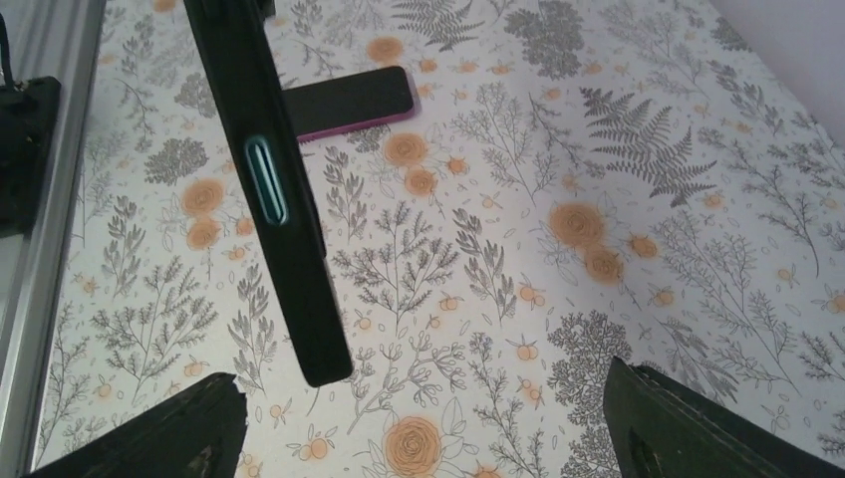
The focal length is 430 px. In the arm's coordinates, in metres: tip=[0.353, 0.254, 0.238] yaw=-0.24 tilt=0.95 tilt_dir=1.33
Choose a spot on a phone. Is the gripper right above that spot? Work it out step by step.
Phone: at (365, 100)
Going straight down, the gripper lands at: (435, 452)
Offset right in the image ≈ -0.070 m
Offset up in the image ≈ 0.320 m
Image right, in the arm's axes = (cos(yaw), sin(yaw)) = (cos(-0.24), sin(-0.24)) = (0.971, -0.238)
Image up, in the arm's axes = (-sin(yaw), cos(yaw)) = (0.238, 0.971)
Move = offset right · image right + offset up · image up = -0.070 · (0.971, -0.238) + 0.320 · (0.238, 0.971) = (0.008, 0.327) m
New position = tip + move = (0.353, 0.254) + (0.008, 0.327) = (0.361, 0.581) m
Length of the move = √(0.008² + 0.327²) = 0.327 m
Lined up (within 0.02 m)? 0.327 ≥ 0.02, so no
